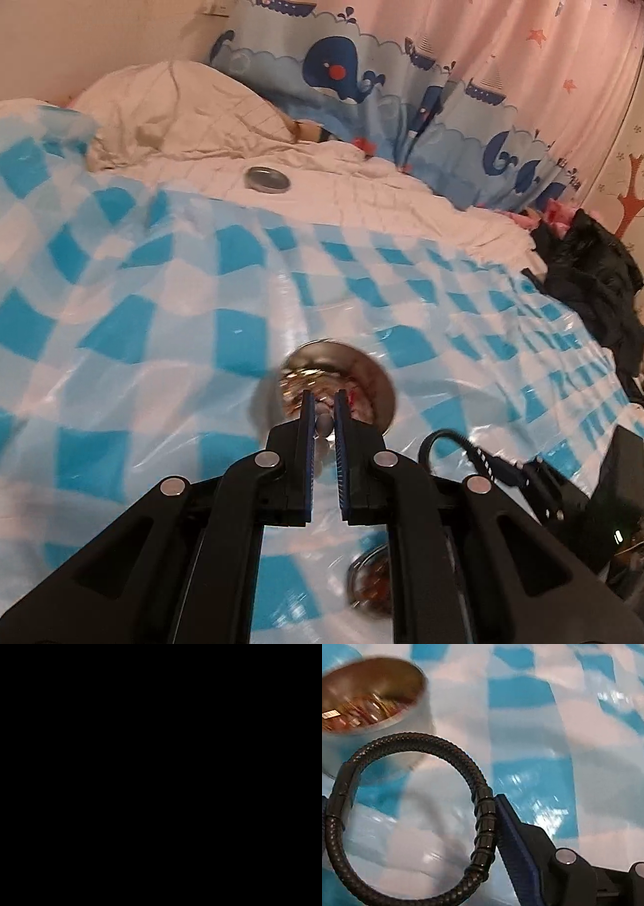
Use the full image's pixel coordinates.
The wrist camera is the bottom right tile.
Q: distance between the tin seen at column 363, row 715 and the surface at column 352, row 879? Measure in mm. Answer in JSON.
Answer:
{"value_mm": 158}
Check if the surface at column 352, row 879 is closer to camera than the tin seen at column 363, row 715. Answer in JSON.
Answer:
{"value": true}
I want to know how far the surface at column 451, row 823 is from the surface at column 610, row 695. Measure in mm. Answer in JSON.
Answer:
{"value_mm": 223}
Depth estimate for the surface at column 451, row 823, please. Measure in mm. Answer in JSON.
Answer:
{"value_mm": 160}
